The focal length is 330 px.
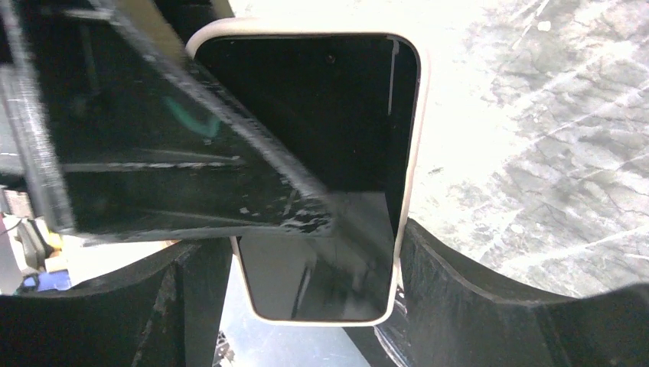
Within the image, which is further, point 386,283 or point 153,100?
point 386,283

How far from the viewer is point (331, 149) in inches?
4.39

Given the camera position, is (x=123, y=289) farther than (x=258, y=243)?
No

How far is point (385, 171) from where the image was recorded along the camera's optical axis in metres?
0.12

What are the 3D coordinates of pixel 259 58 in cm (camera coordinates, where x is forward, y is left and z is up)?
(9.5, 2.1, 3.6)

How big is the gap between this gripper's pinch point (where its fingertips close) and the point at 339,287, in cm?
3.3

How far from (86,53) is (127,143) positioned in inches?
0.96

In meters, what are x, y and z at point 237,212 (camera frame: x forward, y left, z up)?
(0.104, 0.029, -0.010)

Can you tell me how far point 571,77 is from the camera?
21.0 centimetres

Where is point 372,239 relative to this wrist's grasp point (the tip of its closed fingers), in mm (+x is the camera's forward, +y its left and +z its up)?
(-13, -23, -5)

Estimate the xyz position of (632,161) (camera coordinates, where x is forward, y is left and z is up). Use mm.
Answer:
(197, -181, 12)

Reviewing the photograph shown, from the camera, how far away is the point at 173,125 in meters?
0.09

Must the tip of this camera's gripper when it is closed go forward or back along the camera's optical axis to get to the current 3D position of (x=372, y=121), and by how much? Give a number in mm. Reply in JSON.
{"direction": "back", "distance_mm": 44}

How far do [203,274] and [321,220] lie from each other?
4.2 centimetres

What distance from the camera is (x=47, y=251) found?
245.6 cm

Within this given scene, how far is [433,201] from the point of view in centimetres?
29.9

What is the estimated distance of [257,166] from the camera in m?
0.10

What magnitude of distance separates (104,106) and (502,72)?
0.24 metres

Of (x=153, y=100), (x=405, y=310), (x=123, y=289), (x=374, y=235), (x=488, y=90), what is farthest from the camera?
(x=405, y=310)

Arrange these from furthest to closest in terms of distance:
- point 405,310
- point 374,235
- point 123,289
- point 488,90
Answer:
point 405,310 > point 488,90 > point 374,235 > point 123,289

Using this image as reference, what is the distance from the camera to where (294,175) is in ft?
0.34

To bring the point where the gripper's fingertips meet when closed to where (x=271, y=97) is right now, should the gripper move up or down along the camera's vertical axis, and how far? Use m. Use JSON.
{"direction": "up", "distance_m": 0.045}

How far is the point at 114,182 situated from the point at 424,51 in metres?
0.10

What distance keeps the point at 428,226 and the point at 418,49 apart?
0.24 meters

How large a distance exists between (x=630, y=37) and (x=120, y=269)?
0.883 feet

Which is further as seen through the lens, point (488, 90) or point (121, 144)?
point (488, 90)

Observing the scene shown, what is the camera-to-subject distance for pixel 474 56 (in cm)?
24.9
